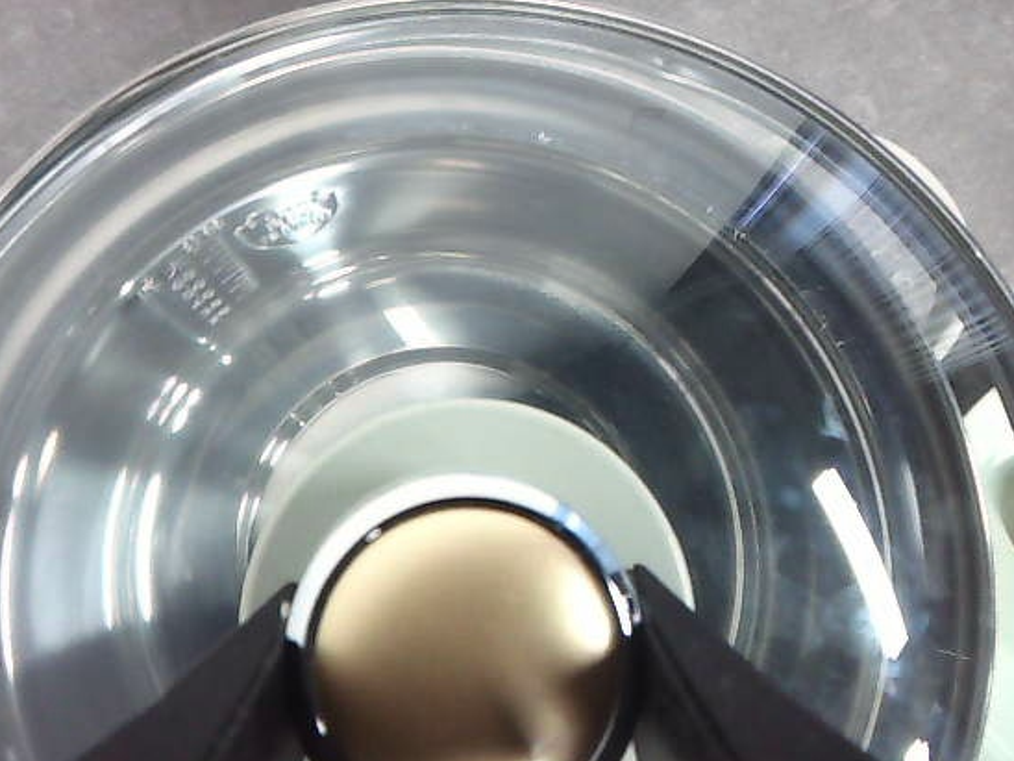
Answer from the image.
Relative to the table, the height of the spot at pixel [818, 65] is 0.000 m.
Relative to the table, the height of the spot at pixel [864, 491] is 0.130 m.
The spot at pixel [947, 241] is 0.169 m above the table.
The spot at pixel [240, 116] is 0.162 m above the table.
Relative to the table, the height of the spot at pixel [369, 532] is 0.219 m.
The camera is 0.326 m above the table.
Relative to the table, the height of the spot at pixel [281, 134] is 0.157 m.
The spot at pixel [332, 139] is 0.152 m above the table.
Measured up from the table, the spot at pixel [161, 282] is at 0.141 m.
